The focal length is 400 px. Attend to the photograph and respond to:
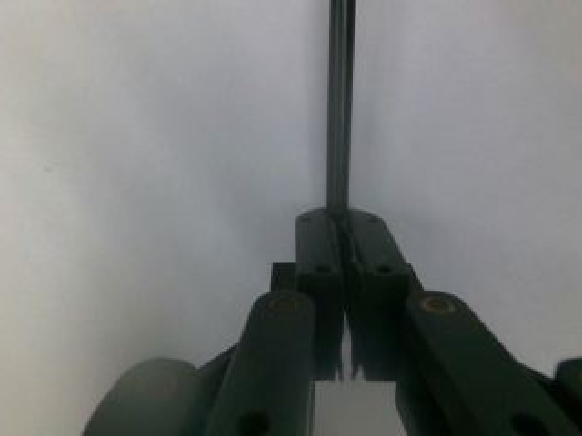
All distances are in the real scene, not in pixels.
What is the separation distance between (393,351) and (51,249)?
0.101 m

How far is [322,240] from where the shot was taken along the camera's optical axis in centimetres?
8.3

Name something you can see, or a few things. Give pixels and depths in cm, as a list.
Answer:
- stick (341, 99): 10.3 cm

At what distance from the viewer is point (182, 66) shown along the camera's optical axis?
10.5 centimetres

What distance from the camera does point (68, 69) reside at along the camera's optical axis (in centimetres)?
10.7

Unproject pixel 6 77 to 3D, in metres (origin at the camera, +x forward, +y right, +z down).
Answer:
(0.109, -0.077, -0.038)

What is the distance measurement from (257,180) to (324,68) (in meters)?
0.035

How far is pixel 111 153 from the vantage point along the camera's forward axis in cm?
11.1

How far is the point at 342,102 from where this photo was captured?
0.338 feet

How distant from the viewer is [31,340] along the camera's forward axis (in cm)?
12.4

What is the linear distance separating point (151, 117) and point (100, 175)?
0.022m

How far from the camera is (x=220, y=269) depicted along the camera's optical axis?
116 mm

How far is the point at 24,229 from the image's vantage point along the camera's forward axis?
0.117 metres

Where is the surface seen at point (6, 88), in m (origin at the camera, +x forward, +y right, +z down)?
(0.109, -0.078, -0.036)

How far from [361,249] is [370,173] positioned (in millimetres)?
34
